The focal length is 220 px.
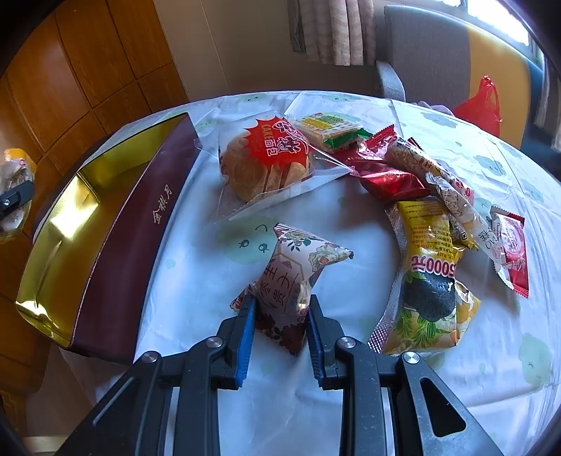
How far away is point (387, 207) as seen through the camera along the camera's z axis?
150 mm

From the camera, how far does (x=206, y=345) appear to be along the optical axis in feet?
0.240

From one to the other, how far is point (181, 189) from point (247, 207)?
92 mm

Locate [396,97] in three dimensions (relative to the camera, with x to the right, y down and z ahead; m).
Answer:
(0.298, -0.373, 0.390)

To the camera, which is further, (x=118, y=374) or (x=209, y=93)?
(x=209, y=93)

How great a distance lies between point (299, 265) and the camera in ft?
0.337

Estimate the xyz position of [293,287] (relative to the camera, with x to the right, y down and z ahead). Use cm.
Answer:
(0.7, 2.0, 10.1)

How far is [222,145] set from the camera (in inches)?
6.49

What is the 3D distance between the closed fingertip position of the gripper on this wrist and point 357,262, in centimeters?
5.7

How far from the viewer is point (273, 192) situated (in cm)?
15.3

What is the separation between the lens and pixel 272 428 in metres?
0.084

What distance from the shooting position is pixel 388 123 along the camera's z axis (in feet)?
0.777

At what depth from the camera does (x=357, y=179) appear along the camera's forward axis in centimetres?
18.2

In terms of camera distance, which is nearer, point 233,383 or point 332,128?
point 233,383

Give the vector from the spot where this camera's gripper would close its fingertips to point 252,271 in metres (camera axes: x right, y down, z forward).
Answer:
(-0.019, -0.019, 0.014)

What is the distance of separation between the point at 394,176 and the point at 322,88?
1.246 m

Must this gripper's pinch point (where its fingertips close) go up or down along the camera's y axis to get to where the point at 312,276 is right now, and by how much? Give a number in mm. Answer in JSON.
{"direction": "up", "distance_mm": 21}

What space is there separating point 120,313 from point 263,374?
10.0cm

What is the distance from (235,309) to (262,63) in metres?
1.453

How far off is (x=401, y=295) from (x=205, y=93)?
181.4cm

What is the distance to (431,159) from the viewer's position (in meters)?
0.142

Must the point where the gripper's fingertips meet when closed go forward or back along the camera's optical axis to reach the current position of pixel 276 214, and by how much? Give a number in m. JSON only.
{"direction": "forward", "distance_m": 0.041}

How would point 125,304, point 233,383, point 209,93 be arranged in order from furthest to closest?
point 209,93, point 125,304, point 233,383

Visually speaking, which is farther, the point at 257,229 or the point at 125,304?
the point at 257,229

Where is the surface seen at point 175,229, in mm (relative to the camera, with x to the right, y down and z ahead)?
(-88, -13, 168)

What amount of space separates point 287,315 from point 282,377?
0.123 ft

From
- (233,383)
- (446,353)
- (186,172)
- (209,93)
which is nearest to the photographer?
(233,383)
